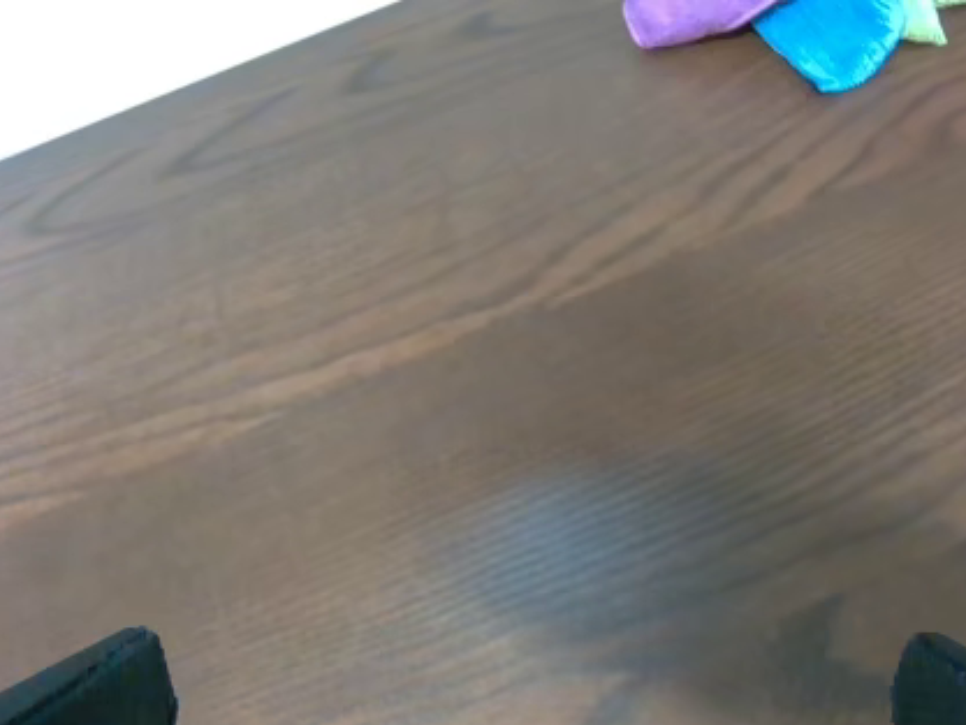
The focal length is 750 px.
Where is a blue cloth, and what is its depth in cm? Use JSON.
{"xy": [835, 35], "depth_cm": 42.4}
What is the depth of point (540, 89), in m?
0.480
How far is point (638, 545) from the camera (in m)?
0.299
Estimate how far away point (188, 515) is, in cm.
35.1
